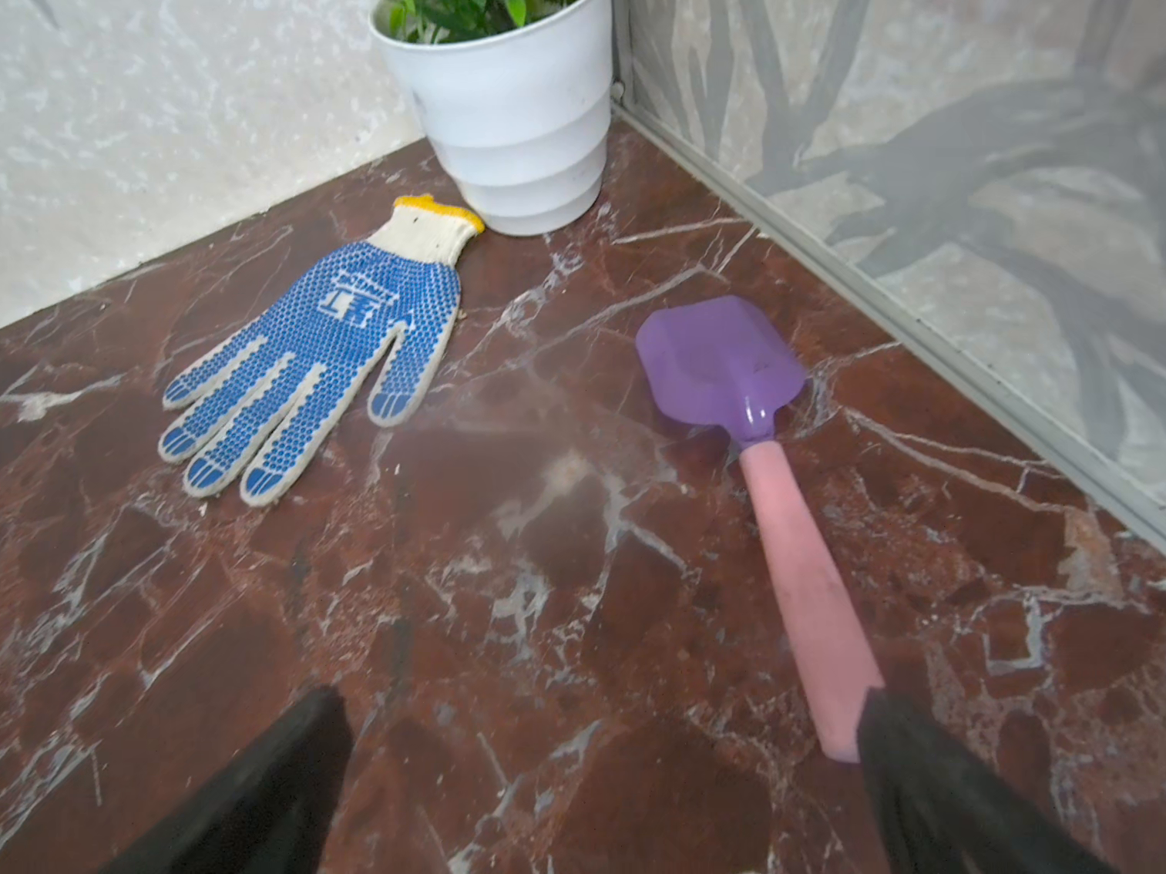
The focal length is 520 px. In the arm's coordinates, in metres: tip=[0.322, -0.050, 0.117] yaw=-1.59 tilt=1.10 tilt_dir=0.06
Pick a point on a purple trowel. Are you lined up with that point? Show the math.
Purple trowel: pixel (724, 364)
Spot straight below the gripper: (654, 764)
Gap right in the image ≈ 0.041 m
Gap up in the image ≈ 0.144 m
Image right, in the arm's axes = (cos(yaw), sin(yaw)) = (cos(-1.59), sin(-1.59)) = (-0.019, -1.000)
Image up, in the arm's axes = (-sin(yaw), cos(yaw)) = (1.000, -0.019)
Move = gap right * image right + gap up * image up = 0.041 * (-0.019, -1.000) + 0.144 * (1.000, -0.019) = (0.143, -0.044) m
Target = tip + move = (0.322, -0.050) + (0.143, -0.044) = (0.465, -0.094) m
Length of the move = sqrt(0.143^2 + (-0.044)^2) = 0.150 m
Lined up (within 0.02 m)? 0.150 >= 0.02, so no
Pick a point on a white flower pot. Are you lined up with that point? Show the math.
White flower pot: pixel (516, 122)
Spot straight below the gripper: (654, 764)
Gap right in the image ≈ -0.053 m
Gap up in the image ≈ 0.262 m
Image right, in the arm's axes = (cos(yaw), sin(yaw)) = (cos(-1.59), sin(-1.59)) = (-0.019, -1.000)
Image up, in the arm's axes = (-sin(yaw), cos(yaw)) = (1.000, -0.019)
Move = gap right * image right + gap up * image up = -0.053 * (-0.019, -1.000) + 0.262 * (1.000, -0.019) = (0.263, 0.048) m
Target = tip + move = (0.322, -0.050) + (0.263, 0.048) = (0.585, -0.002) m
Length of the move = sqrt(0.263^2 + 0.048^2) = 0.267 m
Lined up (within 0.02 m)? 0.267 >= 0.02, so no
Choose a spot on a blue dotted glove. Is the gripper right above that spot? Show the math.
Blue dotted glove: pixel (312, 358)
Spot straight below the gripper: (654, 764)
Gap right in the image ≈ -0.192 m
Gap up in the image ≈ 0.189 m
Image right, in the arm's axes = (cos(yaw), sin(yaw)) = (cos(-1.59), sin(-1.59)) = (-0.019, -1.000)
Image up, in the arm's axes = (-sin(yaw), cos(yaw)) = (1.000, -0.019)
Move = gap right * image right + gap up * image up = -0.192 * (-0.019, -1.000) + 0.189 * (1.000, -0.019) = (0.193, 0.188) m
Target = tip + move = (0.322, -0.050) + (0.193, 0.188) = (0.515, 0.138) m
Length of the move = sqrt(0.193^2 + 0.188^2) = 0.269 m
Lined up (within 0.02 m)? 0.269 >= 0.02, so no
